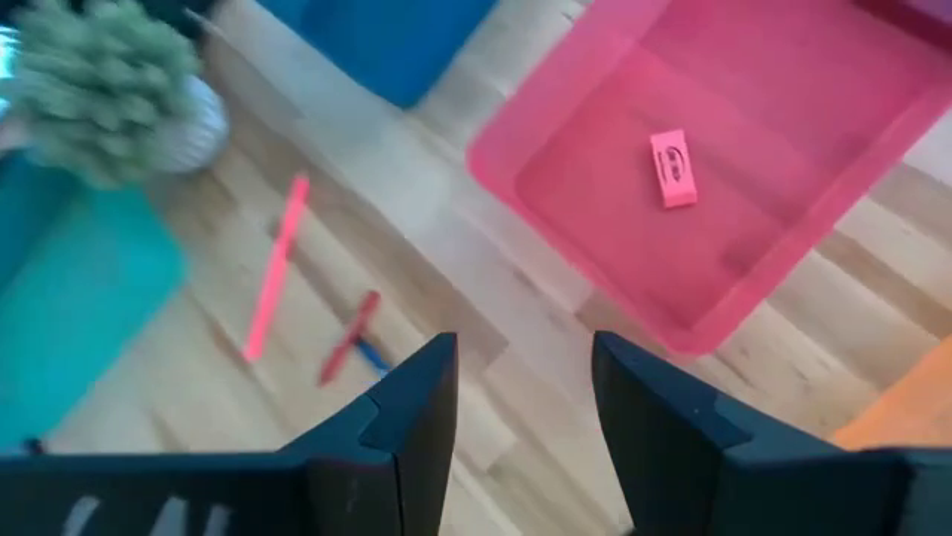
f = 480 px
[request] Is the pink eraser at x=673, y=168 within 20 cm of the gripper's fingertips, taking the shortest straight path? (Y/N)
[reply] N.
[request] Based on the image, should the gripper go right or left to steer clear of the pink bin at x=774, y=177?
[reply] Left.
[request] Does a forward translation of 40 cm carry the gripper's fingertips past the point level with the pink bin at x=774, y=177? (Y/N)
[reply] Y.
